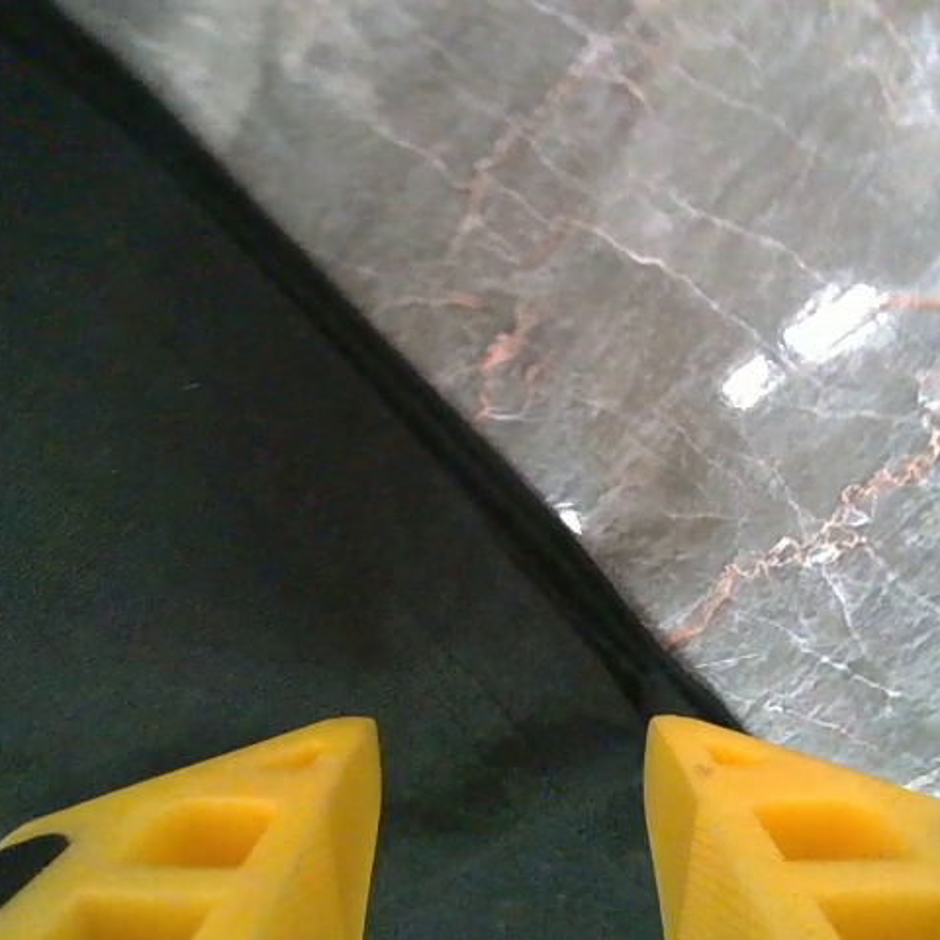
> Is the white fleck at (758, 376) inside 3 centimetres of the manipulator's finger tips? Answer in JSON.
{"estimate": false}
